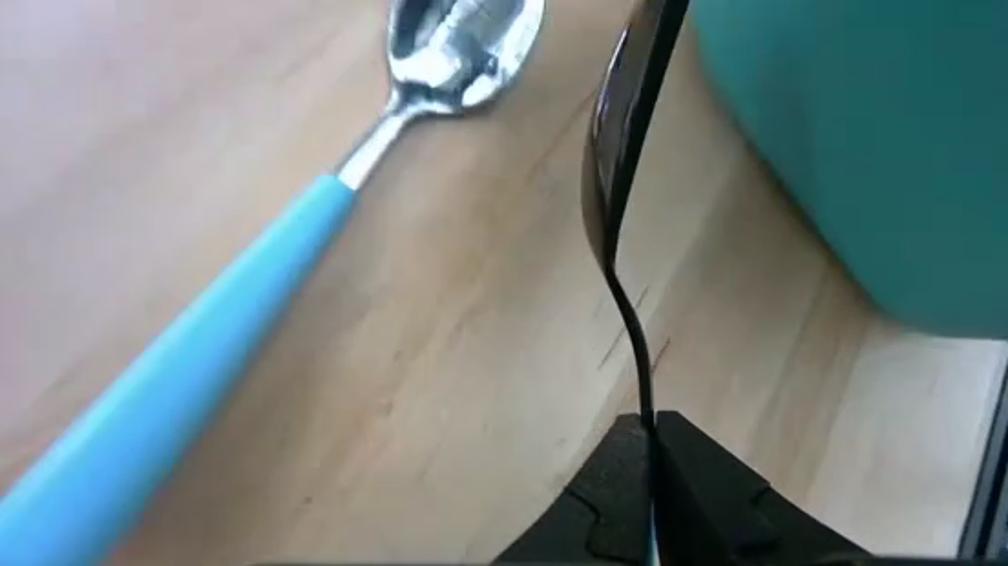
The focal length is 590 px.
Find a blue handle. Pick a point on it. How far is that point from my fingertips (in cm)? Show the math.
Where the fingertips would meet: pixel (642, 437), depth ≈ 11.0 cm
Blue handle: pixel (81, 493), depth ≈ 8.7 cm
Ahead = object depth - fingertip depth = 8.7 - 11.0 = -2.3 cm
Right of the fingertips ≈ -8.5 cm
Down from the fingertips ≈ 0.5 cm
Total distance = sqrt(ahead^2 + right^2 + down^2) = sqrt((-2.3)^2 + (-8.5)^2 + 0.5^2) = 8.8 cm
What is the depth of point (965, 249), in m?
0.146
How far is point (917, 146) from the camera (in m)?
0.135
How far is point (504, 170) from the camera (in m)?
0.143
